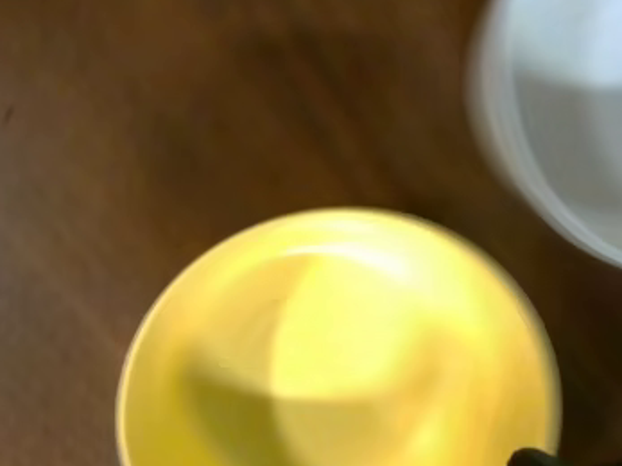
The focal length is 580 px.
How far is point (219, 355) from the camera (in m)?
0.21
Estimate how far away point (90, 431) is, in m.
0.21
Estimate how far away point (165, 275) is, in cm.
20.2
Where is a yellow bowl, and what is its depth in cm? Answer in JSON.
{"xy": [339, 391], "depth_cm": 20.8}
